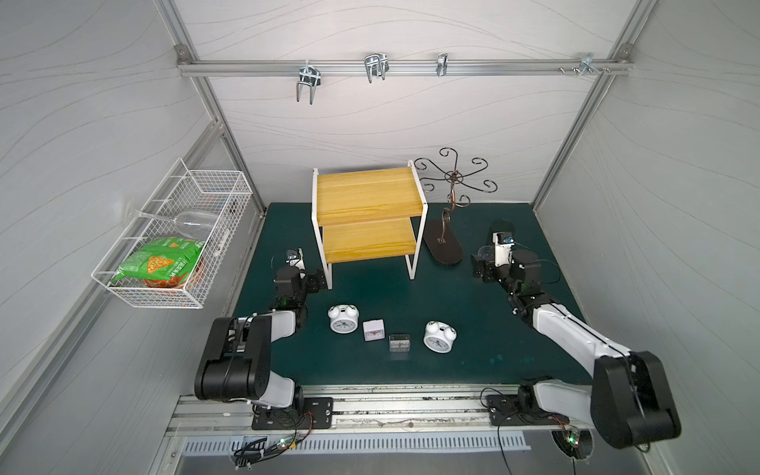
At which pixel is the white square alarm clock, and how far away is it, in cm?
(374, 329), 84.2 cm
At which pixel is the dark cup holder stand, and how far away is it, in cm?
(446, 242), 109.6 cm
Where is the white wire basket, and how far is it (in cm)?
(176, 246), 59.0 cm
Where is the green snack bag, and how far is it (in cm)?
(160, 258), 55.5 cm
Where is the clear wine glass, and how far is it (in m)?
(197, 225), 0.659 m
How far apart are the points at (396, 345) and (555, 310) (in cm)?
43.2
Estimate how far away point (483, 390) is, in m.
0.747
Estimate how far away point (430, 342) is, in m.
0.840
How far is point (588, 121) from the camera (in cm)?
95.8
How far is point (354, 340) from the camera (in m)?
0.867
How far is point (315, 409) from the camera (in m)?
0.747
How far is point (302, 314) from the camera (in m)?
0.717
